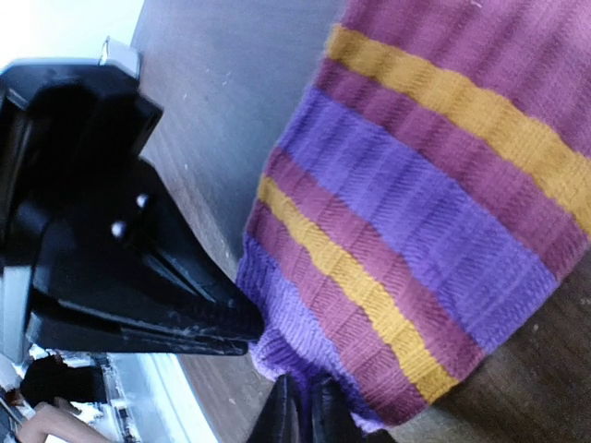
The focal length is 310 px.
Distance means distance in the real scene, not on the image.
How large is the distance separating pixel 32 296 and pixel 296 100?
0.10 m

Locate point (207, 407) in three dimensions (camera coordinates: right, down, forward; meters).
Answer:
(-0.062, 0.125, 0.177)

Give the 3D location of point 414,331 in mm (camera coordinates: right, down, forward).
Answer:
(26, 25, 65)

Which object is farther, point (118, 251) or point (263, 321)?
point (263, 321)

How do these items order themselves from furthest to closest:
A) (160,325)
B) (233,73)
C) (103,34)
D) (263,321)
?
(103,34) → (233,73) → (263,321) → (160,325)

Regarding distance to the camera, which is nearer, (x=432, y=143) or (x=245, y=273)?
(x=432, y=143)

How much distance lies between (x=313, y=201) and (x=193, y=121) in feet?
0.39

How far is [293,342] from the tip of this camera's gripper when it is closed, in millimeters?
16

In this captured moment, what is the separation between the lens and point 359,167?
8.0 centimetres

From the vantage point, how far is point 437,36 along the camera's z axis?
0.200 feet

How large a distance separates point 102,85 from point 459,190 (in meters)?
0.10

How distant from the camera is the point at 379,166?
7.6cm

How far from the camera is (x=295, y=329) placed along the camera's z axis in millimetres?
94

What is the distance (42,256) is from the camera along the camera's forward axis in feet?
0.18

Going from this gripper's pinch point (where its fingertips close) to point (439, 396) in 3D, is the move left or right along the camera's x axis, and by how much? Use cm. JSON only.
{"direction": "right", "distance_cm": 3.1}

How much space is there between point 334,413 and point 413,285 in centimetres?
3.7

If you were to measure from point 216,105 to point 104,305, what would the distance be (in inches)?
4.47

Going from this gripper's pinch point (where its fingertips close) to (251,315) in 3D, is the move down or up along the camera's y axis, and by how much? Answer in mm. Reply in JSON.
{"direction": "up", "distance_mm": 21}

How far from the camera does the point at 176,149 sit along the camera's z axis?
19.2 cm

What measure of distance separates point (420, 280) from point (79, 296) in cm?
8.3

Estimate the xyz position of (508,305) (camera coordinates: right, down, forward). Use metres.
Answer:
(0.042, 0.017, 0.052)

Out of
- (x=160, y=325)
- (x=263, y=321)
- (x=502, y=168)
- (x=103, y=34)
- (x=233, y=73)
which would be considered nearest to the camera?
(x=502, y=168)

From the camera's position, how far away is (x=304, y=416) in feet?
0.24

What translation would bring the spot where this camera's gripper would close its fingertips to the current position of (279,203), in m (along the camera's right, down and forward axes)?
(-0.008, -0.060, 0.009)

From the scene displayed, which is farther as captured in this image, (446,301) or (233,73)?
(233,73)

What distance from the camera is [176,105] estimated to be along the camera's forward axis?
0.640 feet

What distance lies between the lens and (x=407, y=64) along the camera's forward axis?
2.69 inches
